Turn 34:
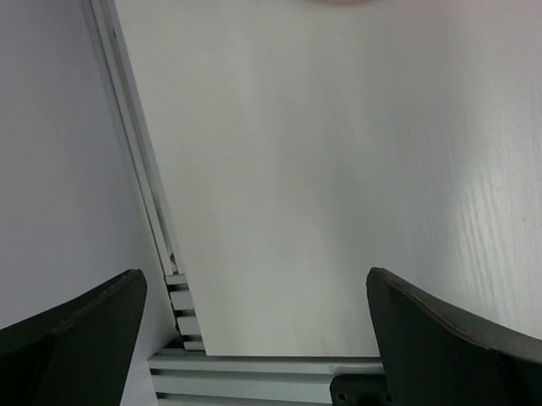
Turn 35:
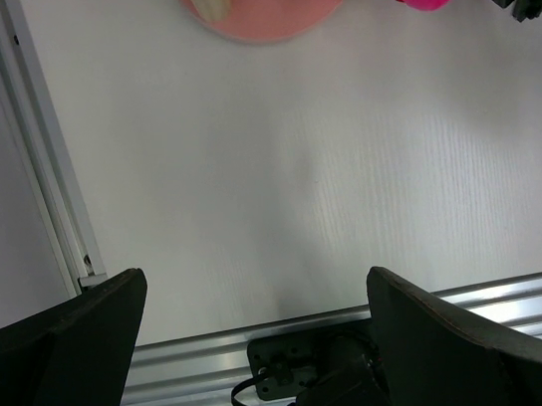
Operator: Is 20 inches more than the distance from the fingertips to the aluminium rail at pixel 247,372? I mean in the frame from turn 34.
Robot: Yes.
